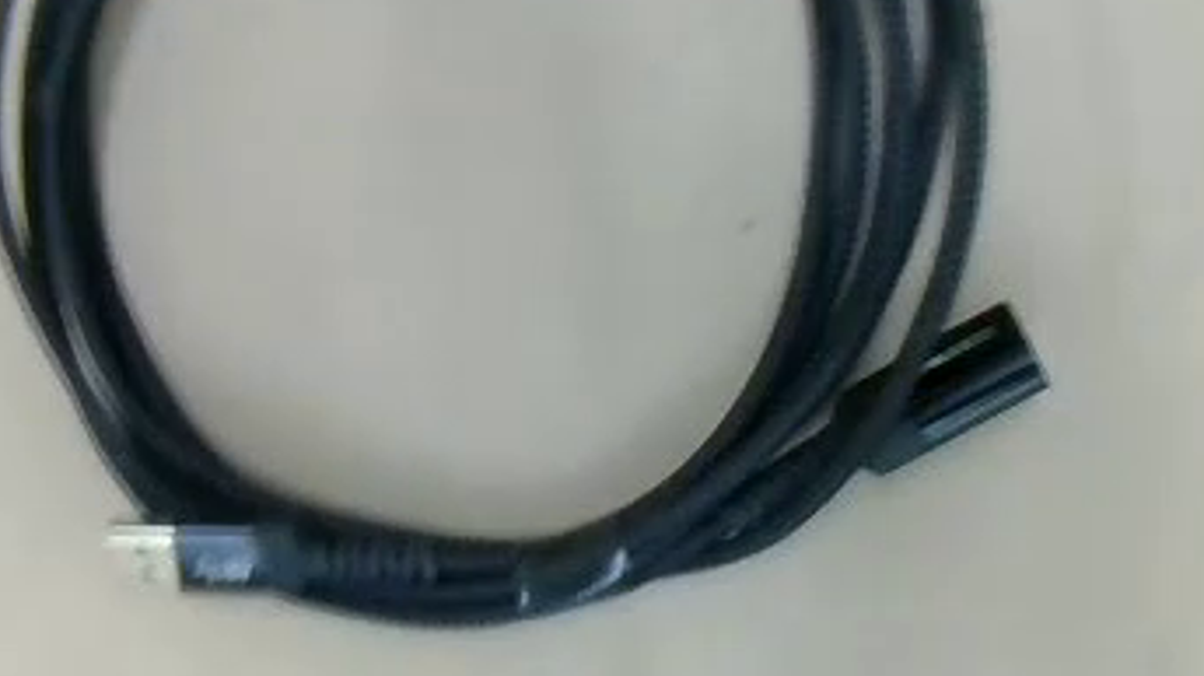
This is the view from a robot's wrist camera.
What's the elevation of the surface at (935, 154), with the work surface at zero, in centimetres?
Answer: 0.0 cm
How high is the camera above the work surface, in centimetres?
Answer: 13.2 cm
